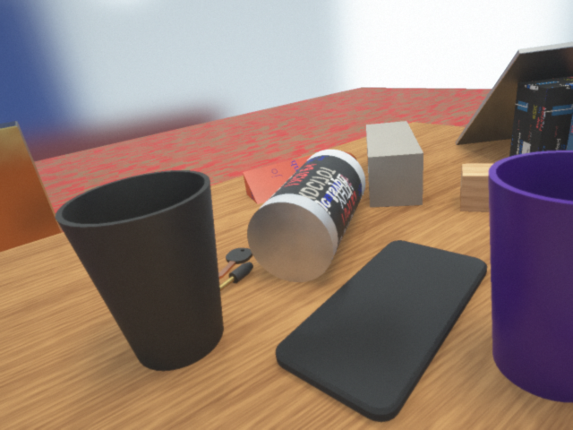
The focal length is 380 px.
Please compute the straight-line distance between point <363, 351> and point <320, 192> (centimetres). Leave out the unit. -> 12.4
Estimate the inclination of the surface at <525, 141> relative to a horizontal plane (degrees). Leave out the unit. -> 90
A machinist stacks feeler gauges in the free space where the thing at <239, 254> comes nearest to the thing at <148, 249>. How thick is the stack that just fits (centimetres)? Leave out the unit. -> 3.8
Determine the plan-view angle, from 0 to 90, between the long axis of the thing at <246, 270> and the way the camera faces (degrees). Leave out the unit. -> 39
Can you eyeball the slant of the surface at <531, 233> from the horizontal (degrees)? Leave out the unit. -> 84
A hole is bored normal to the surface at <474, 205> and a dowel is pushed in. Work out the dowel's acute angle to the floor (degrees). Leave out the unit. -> 0
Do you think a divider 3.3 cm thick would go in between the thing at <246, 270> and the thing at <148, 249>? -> No
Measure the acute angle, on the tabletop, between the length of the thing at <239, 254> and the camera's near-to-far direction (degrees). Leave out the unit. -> 27
